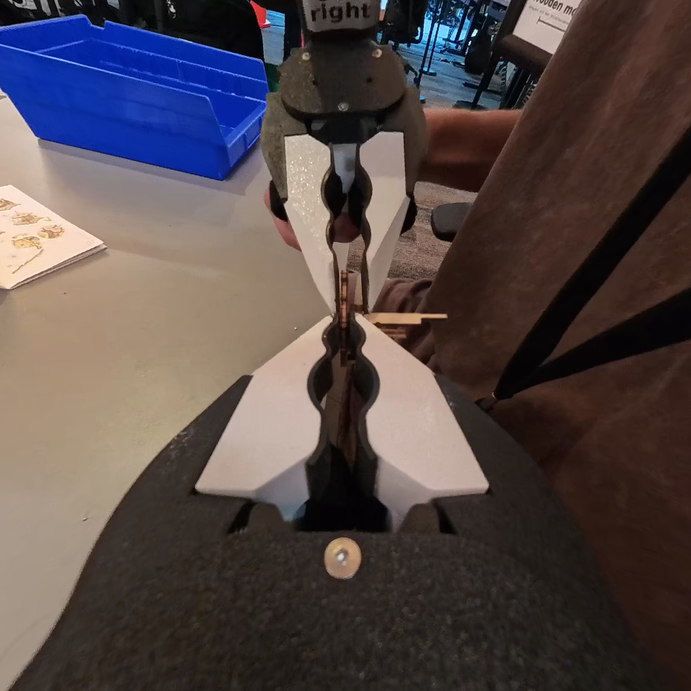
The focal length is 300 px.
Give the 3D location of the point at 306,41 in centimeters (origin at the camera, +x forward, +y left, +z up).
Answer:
(18.0, 2.3, 17.9)

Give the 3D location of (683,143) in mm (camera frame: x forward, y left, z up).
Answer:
(121, -136, 81)

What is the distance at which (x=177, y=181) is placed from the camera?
1.399 ft

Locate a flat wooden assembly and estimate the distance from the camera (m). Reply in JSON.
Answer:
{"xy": [408, 318], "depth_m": 0.155}

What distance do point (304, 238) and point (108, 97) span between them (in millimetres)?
422

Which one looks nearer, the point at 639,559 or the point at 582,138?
the point at 639,559

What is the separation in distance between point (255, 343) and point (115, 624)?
0.821 ft

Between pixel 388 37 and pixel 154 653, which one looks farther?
pixel 388 37

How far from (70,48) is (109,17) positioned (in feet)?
10.764

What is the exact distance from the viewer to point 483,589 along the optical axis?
0.046m

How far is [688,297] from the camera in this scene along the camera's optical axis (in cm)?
11.0

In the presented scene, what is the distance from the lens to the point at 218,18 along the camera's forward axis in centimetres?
148.2

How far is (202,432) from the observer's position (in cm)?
7.7

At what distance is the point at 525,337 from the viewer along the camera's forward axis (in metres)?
0.180

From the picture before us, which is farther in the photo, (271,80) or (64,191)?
(271,80)

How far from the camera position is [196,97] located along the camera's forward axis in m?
0.359

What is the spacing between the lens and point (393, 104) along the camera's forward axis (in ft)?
0.552

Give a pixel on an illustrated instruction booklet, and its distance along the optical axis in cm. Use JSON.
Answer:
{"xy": [31, 234], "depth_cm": 31.7}

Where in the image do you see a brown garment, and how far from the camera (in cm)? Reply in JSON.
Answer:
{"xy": [542, 214], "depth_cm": 17.7}

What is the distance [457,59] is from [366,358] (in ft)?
21.017
